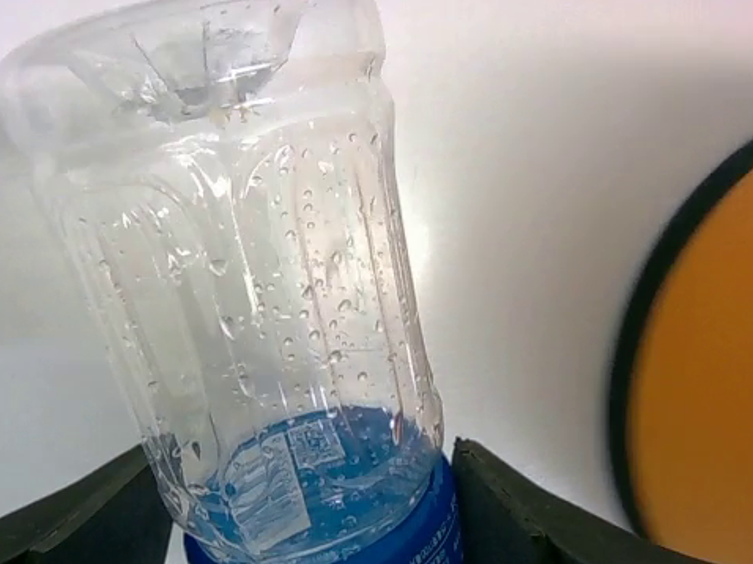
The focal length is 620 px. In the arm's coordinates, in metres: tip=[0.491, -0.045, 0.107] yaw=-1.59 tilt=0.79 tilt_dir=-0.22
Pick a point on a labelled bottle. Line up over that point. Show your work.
Labelled bottle: pixel (204, 139)
Spot straight below the gripper: (310, 452)
Offset right in the picture ~ -0.023 m
Offset up in the picture ~ 0.082 m
Picture right, in the arm's axes = (cos(yaw), sin(yaw)) = (cos(-1.59), sin(-1.59)) = (-0.019, -1.000)
Picture up, in the arm's axes = (-sin(yaw), cos(yaw)) = (1.000, -0.019)
Move = offset right * picture right + offset up * picture up = -0.023 * (-0.019, -1.000) + 0.082 * (1.000, -0.019) = (0.082, 0.021) m
Goal = tip + move = (0.491, -0.045) + (0.082, 0.021) = (0.573, -0.024) m
Distance to move = sqrt(0.082**2 + 0.021**2) = 0.085 m
Already lined up (within 0.02 m)? 0.085 >= 0.02, so no
